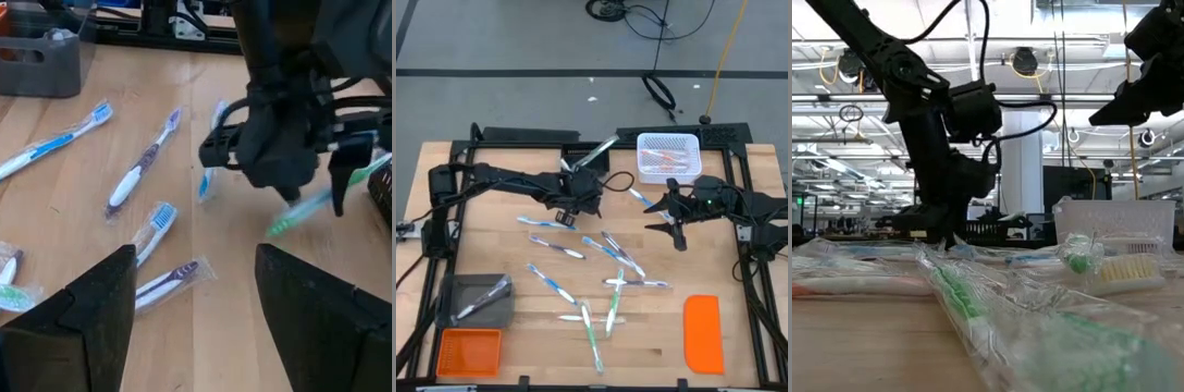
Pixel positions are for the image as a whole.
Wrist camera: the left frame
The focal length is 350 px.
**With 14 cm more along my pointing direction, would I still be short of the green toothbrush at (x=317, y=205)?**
yes

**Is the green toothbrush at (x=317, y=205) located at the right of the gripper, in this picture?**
yes

